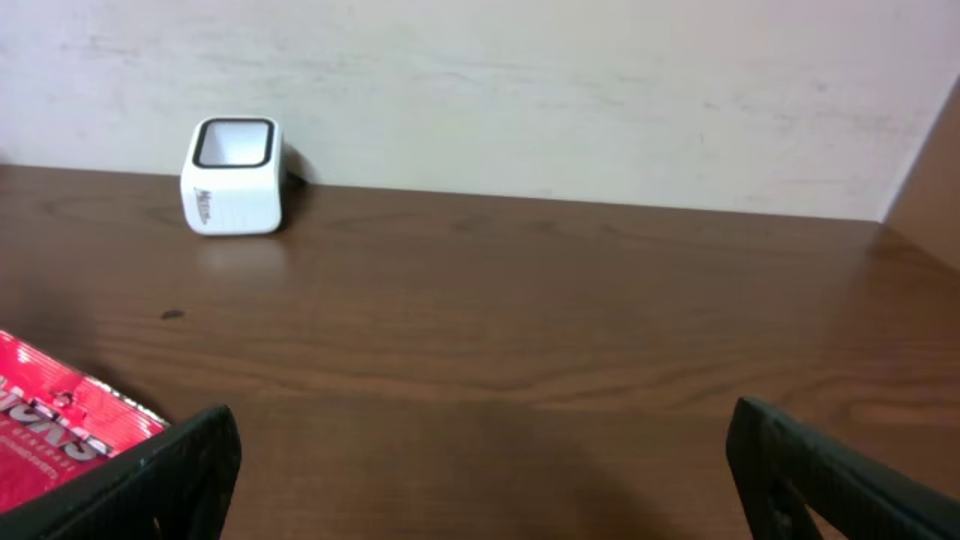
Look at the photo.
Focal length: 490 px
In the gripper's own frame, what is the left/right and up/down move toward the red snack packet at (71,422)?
23.1 centimeters left / 12.3 centimeters down
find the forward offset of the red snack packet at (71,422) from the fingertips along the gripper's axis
13.9 centimeters
